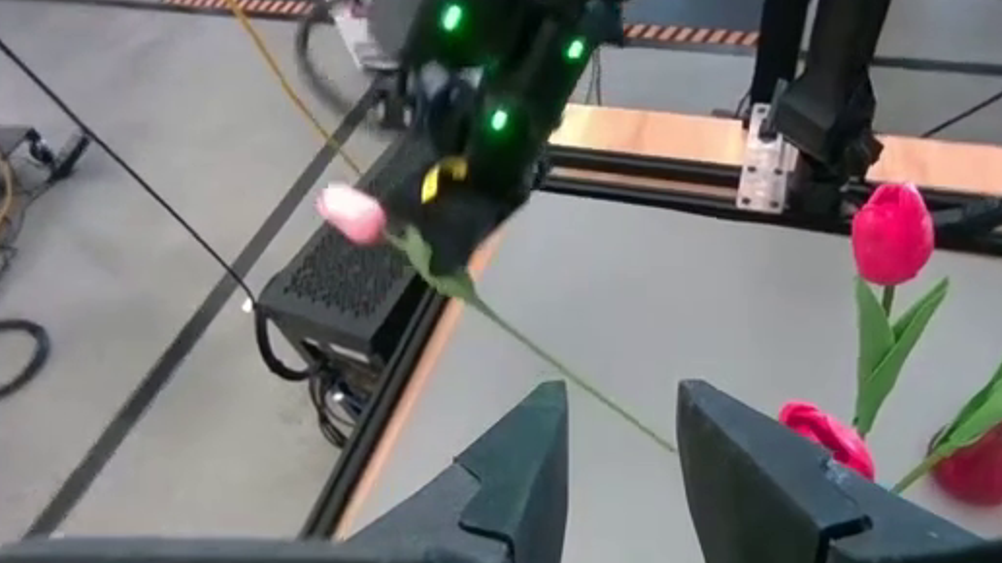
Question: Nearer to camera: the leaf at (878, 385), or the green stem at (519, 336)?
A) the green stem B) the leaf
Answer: B) the leaf

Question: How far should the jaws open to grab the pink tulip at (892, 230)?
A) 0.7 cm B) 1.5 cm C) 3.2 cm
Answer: C) 3.2 cm

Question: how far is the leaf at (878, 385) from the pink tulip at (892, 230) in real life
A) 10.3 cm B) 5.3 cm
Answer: A) 10.3 cm

